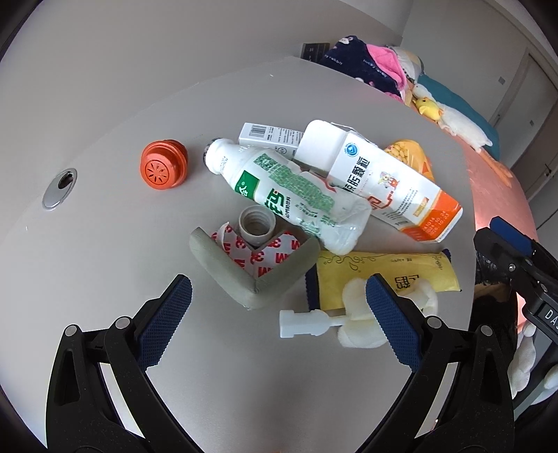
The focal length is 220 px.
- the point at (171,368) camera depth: 4.0 inches
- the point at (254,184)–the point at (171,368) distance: 5.4 inches
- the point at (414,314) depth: 2.7 inches
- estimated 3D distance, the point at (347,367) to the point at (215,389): 3.5 inches
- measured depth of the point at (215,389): 4.0 inches
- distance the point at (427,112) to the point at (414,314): 63.0 inches
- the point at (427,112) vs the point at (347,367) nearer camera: the point at (347,367)
